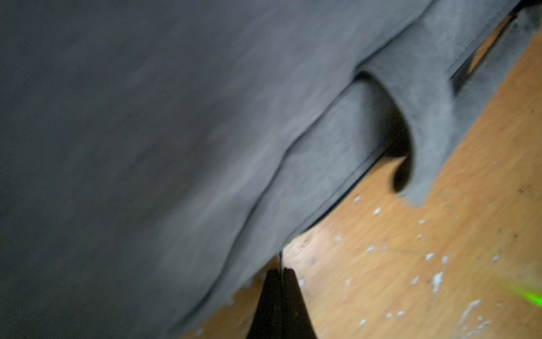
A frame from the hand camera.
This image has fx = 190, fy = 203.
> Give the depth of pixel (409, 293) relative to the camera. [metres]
0.121 metres
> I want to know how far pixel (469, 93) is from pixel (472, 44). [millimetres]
27 millimetres
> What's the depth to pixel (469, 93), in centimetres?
12.3 centimetres
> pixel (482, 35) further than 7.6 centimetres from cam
yes
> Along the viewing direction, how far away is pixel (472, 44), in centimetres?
11.7 centimetres
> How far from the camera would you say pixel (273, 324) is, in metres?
0.064 metres
